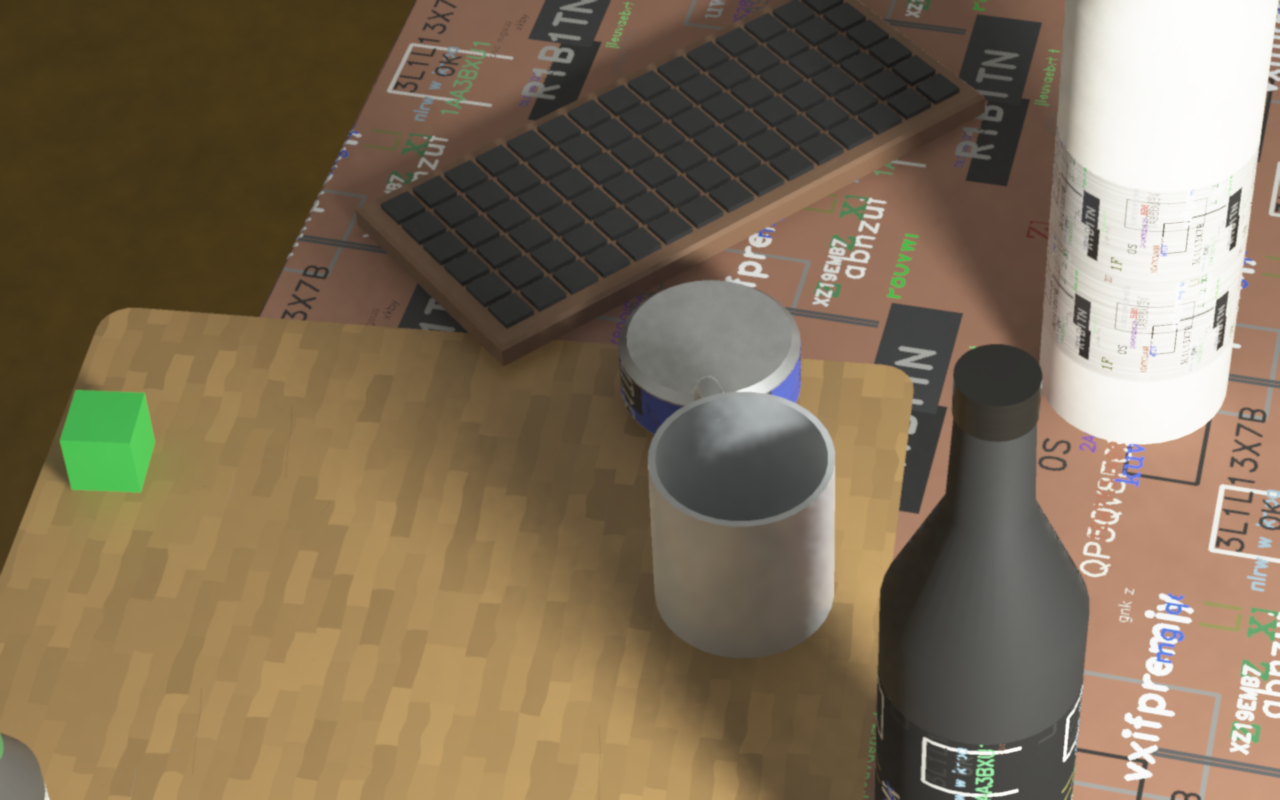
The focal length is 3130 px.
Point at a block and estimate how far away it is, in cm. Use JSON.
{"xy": [107, 441], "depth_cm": 142.8}
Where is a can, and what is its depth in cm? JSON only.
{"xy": [705, 344], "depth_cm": 145.4}
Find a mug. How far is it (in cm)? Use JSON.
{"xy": [742, 563], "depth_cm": 132.2}
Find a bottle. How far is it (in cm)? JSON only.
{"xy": [983, 614], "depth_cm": 110.1}
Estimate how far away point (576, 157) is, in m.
1.58
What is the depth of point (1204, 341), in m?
1.41
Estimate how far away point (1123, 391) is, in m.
1.43
